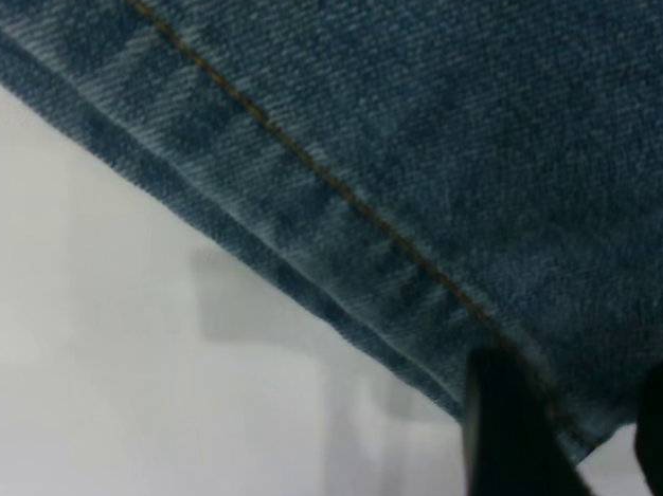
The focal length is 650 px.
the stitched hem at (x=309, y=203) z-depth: 0.106 m
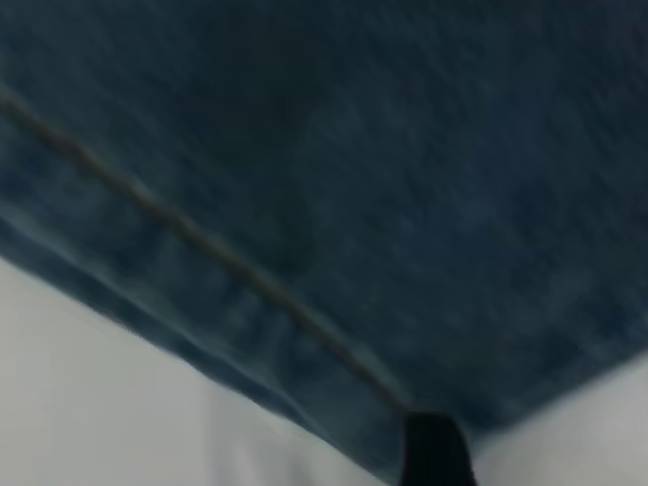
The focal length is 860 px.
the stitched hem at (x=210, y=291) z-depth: 0.153 m
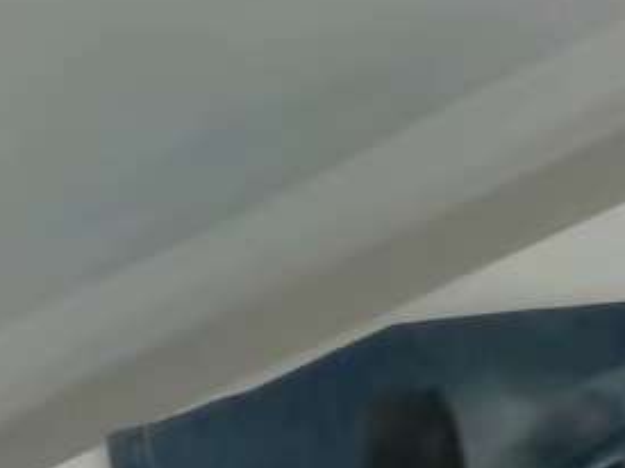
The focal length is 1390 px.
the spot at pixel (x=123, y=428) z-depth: 0.612 m
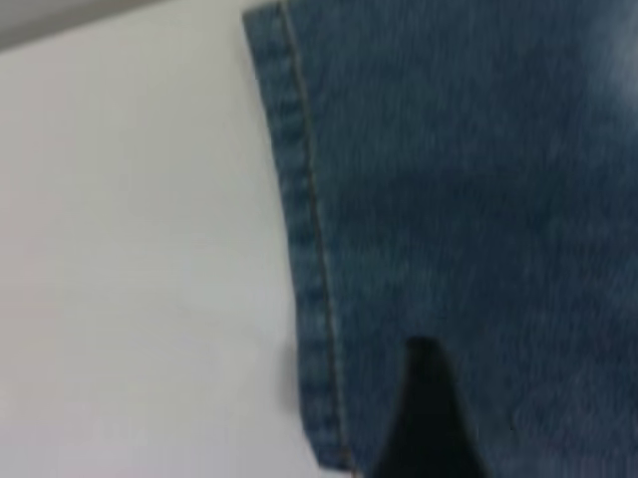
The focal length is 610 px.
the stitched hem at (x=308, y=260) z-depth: 0.233 m
